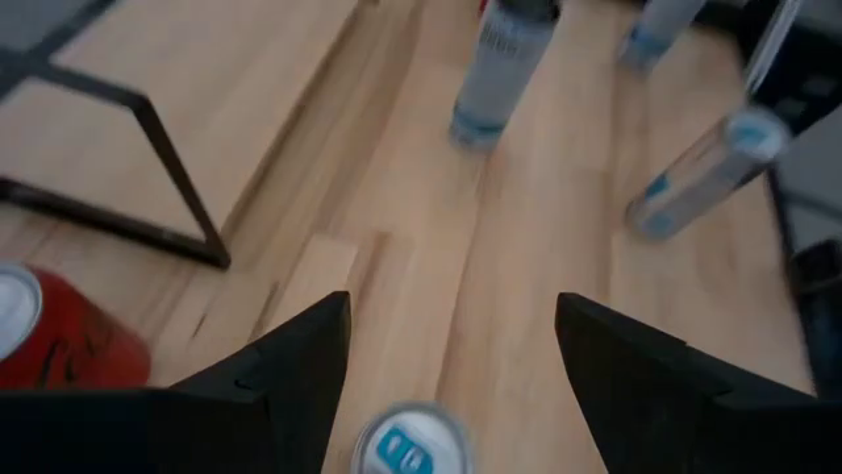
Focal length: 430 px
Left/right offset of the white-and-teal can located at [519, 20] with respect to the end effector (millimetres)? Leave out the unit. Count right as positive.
58
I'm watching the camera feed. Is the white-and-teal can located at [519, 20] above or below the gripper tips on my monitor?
above
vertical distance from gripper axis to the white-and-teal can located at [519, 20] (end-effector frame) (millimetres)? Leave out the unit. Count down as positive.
-102
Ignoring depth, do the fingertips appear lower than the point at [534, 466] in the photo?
no
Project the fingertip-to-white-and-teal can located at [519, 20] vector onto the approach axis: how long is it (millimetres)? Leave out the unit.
250
